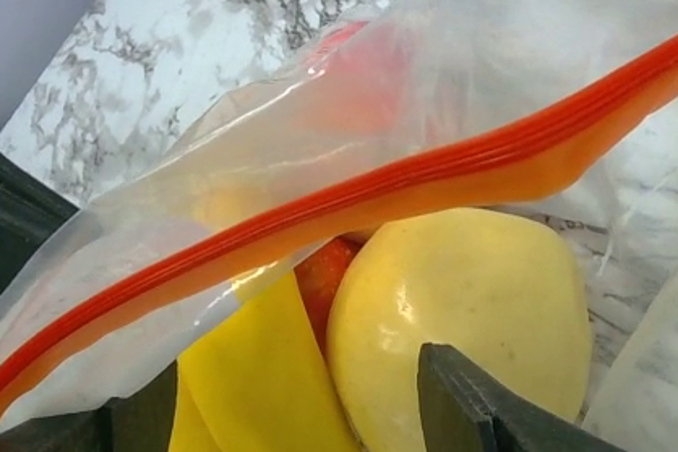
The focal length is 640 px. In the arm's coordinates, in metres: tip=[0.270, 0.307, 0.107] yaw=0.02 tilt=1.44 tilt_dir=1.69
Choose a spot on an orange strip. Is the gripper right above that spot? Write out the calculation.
Orange strip: pixel (529, 159)
Where the gripper would land: (296, 354)
Gap right in the image: about 0.067 m
Gap up in the image: about 0.008 m
Image right, in the arm's axes = (cos(yaw), sin(yaw)) = (cos(0.02), sin(0.02)) = (1.000, 0.020)
Image up, in the arm's axes = (-sin(yaw), cos(yaw)) = (-0.020, 1.000)
Move = gap right * image right + gap up * image up = 0.067 * (1.000, 0.020) + 0.008 * (-0.020, 1.000) = (0.067, 0.009) m
New position = tip + move = (0.270, 0.307) + (0.067, 0.009) = (0.337, 0.316) m
Length of the move = sqrt(0.067^2 + 0.009^2) = 0.068 m
Lined up (within 0.02 m)? 0.068 >= 0.02, so no
